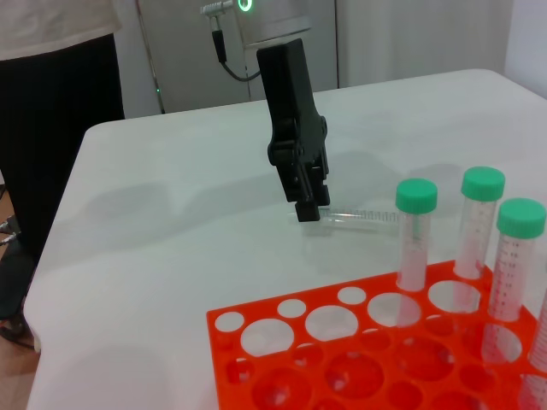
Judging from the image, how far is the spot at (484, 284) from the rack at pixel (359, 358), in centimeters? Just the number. 8.8
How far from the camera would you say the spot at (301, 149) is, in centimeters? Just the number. 41.6
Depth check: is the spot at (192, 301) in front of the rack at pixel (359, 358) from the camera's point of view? No
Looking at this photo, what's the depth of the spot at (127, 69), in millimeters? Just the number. 1647
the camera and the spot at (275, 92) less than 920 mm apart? Yes
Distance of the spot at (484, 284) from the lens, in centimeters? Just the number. 30.1
